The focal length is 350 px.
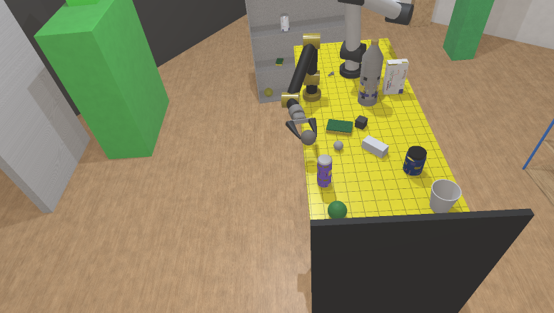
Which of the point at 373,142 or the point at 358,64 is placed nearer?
the point at 373,142

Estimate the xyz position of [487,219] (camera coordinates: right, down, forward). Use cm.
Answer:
(54.3, 16.4, 92.9)

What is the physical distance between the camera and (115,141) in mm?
2700

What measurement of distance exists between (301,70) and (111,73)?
139.4 cm

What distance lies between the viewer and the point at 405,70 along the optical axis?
1.600m

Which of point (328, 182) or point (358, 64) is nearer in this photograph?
point (328, 182)

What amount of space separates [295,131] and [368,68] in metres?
0.434

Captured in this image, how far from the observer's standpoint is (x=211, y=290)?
2032 mm

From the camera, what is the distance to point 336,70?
1869mm

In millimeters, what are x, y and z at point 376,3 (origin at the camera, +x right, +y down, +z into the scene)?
(431, -661, 1538)

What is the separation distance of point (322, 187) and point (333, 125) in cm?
32.9

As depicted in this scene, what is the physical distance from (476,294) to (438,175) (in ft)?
3.241

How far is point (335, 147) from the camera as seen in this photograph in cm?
144.9

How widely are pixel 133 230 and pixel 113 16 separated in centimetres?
144.2

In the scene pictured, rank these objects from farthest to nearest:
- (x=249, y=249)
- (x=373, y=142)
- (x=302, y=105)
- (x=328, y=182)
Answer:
1. (x=249, y=249)
2. (x=302, y=105)
3. (x=373, y=142)
4. (x=328, y=182)

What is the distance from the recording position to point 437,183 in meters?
1.219

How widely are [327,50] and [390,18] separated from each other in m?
0.435

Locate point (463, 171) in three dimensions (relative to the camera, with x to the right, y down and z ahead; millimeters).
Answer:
(1295, 104, 2489)

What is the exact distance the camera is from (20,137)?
224.3 cm

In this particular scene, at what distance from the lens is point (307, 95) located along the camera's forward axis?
1687 millimetres

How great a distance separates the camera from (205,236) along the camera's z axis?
2283 millimetres

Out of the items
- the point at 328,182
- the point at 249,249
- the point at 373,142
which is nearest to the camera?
the point at 328,182

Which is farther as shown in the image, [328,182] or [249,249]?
[249,249]
